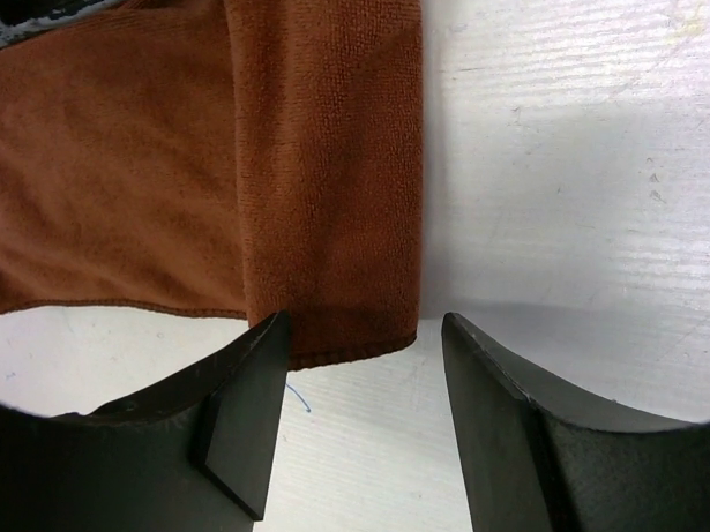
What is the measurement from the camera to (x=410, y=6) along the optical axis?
135mm

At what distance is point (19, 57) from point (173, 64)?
0.077 meters

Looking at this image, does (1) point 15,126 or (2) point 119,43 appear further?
(1) point 15,126

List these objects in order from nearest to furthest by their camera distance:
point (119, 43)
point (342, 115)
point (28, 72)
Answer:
point (342, 115) → point (119, 43) → point (28, 72)

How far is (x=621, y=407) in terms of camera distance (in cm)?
7.6

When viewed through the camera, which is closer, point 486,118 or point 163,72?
point 486,118

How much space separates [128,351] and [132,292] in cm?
5.2

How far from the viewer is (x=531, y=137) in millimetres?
140

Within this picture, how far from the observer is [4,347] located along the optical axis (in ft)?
1.098

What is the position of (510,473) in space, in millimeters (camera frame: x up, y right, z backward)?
(-36, 27, -78)

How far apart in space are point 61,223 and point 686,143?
26.2 centimetres

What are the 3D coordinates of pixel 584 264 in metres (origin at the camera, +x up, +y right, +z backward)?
(0.000, 0.074, -0.143)

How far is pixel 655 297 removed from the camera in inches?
5.39

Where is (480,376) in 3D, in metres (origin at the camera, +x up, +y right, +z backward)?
(-0.025, 0.028, -0.100)

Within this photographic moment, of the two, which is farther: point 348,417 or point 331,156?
point 348,417

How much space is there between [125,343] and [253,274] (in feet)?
0.507

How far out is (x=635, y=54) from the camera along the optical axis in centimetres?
12.3

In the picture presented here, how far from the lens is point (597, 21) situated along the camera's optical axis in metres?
0.124

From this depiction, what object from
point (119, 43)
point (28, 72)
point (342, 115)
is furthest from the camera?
point (28, 72)

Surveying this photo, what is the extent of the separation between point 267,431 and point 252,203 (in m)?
0.071

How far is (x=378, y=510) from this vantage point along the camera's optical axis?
0.704 feet

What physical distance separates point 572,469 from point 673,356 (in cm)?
11.2

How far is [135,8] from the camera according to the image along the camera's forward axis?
0.531 ft
